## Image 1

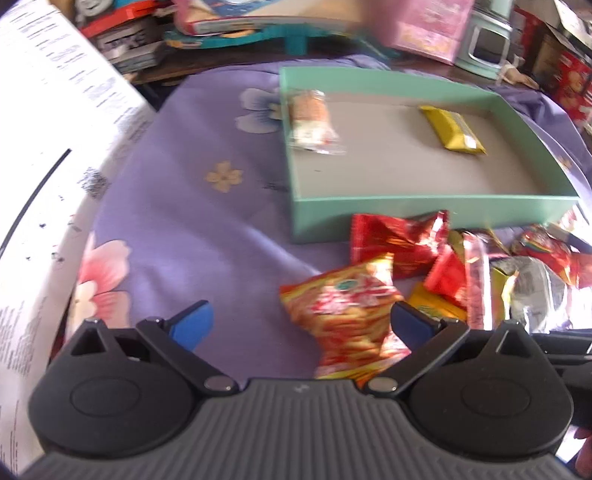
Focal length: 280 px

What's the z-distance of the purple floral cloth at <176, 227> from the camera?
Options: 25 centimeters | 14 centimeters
25 centimeters
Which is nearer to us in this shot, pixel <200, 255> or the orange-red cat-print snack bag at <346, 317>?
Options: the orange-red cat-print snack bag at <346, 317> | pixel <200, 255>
the orange-red cat-print snack bag at <346, 317>
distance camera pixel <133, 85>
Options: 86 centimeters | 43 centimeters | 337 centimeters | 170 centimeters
43 centimeters
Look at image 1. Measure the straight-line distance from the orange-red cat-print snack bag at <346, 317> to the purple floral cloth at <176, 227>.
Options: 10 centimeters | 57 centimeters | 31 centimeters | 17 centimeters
17 centimeters
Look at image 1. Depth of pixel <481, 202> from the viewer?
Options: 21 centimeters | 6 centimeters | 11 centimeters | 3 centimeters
21 centimeters
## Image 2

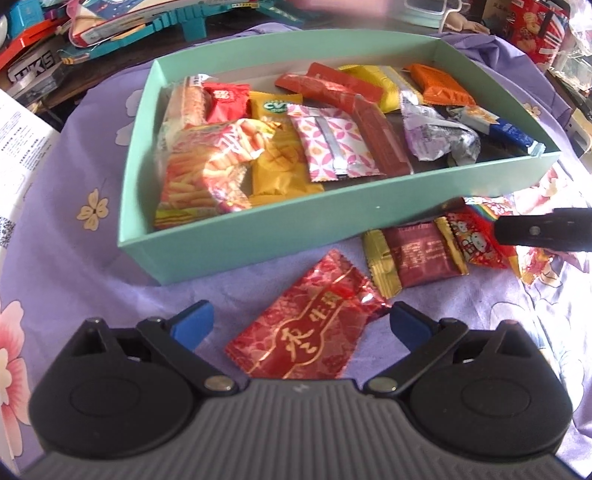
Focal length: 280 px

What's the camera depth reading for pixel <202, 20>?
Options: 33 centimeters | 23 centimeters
33 centimeters
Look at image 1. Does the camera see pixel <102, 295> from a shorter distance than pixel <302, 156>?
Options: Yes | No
Yes
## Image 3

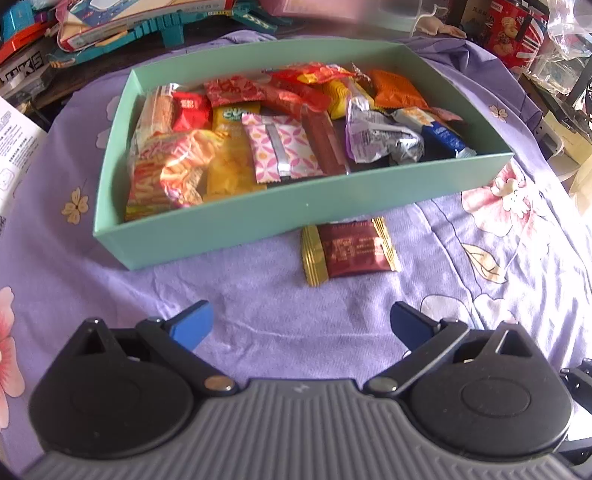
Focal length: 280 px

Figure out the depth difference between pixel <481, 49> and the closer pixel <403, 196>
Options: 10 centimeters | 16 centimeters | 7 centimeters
16 centimeters
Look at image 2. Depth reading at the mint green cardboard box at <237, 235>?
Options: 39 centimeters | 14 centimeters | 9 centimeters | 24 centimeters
14 centimeters
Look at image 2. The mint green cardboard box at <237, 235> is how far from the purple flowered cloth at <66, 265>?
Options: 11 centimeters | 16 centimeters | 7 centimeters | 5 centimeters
16 centimeters
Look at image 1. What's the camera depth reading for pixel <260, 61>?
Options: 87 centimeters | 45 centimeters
45 centimeters
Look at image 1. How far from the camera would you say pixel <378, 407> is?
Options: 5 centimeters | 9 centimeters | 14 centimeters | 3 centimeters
5 centimeters
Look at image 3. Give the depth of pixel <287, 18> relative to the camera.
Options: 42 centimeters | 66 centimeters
42 centimeters
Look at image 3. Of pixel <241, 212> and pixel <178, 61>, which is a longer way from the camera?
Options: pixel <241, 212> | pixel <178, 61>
pixel <178, 61>
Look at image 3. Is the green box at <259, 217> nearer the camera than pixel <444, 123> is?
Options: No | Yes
Yes
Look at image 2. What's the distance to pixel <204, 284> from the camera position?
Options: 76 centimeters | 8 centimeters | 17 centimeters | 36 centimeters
17 centimeters
